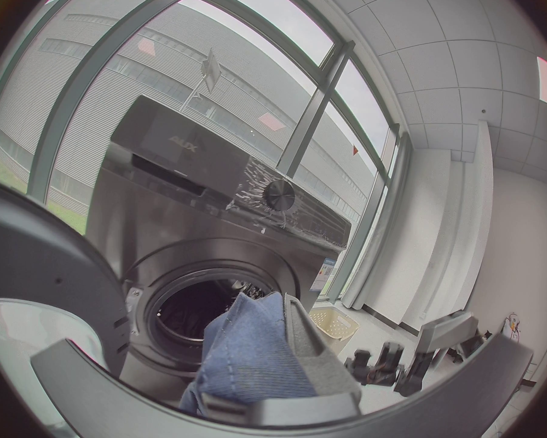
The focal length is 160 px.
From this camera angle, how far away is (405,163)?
1.90m

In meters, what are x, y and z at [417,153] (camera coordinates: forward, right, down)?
(1.961, 2.496, -1.129)

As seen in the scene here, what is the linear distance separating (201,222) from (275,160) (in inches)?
40.32

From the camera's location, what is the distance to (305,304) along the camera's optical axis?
0.44 metres

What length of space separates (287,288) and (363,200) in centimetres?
194.8

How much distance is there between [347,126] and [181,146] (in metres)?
1.77

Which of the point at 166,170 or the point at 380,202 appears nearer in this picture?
the point at 166,170

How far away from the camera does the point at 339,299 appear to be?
6.659 feet

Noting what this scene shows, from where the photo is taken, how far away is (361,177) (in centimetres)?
175.7

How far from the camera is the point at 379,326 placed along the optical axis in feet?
5.21

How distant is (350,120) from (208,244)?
178.9 cm

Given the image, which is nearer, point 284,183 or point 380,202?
point 284,183

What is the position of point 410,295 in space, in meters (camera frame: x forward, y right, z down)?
(1.603, 1.894, 1.097)

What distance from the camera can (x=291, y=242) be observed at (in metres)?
0.34

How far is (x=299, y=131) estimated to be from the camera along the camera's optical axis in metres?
1.09

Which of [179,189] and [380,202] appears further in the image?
[380,202]

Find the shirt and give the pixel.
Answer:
(254, 357)

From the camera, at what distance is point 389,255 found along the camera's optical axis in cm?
197.6
